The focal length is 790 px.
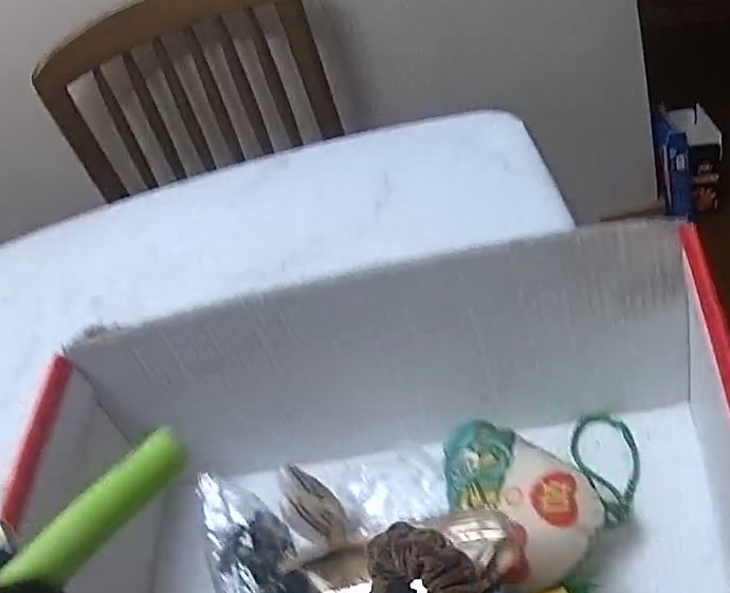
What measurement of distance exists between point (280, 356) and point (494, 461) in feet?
0.35

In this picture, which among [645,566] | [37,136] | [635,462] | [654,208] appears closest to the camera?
[645,566]

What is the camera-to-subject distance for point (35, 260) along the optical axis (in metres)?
0.67

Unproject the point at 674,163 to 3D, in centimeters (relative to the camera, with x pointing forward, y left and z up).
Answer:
(143.7, -58.9, 27.4)

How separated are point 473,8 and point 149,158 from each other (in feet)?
1.98

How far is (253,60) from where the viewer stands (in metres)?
1.25

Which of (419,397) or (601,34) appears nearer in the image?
(419,397)

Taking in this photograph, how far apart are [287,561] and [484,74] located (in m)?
1.16

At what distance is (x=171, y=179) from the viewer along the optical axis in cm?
135.8

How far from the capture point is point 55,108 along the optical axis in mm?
1205

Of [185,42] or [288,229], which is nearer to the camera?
[288,229]

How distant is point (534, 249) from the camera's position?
298 mm

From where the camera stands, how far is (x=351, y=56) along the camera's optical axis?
130.6 centimetres

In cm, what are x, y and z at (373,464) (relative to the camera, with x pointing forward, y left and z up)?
(37.9, -0.4, -8.2)

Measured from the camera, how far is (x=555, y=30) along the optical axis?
1.28 m

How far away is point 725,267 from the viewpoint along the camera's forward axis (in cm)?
143.7

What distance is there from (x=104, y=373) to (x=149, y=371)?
0.90 inches

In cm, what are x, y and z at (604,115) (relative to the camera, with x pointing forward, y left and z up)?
(138.8, -43.1, 34.4)

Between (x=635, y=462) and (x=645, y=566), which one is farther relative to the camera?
(x=635, y=462)

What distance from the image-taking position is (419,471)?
1.168 ft

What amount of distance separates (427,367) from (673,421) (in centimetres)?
11.7

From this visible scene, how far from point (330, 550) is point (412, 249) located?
0.831 ft

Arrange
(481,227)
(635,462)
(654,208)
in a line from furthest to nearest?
(654,208)
(481,227)
(635,462)
